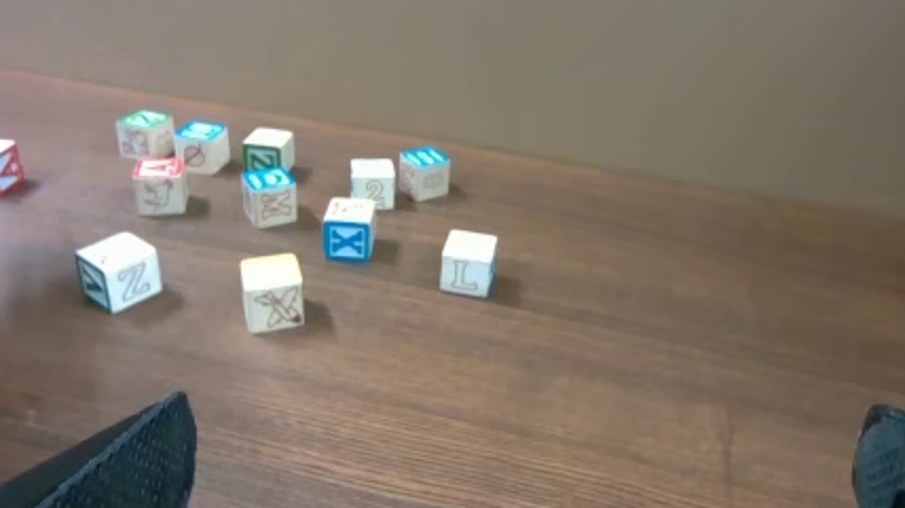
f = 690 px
If the gripper moved right, as seen from its wrist camera, would that carry it toward the blue-faced cube near column 347, row 221?

no

Suppose the whitish double block near column 117, row 263 and the blue-faced cube near column 347, row 221 trade spots. Would the whitish double block near column 117, row 263 then be the one farther left in the image?

no

To group a napkin with the whitish double block near column 117, row 263, which side of the photo, right or left, should it be placed on?

left

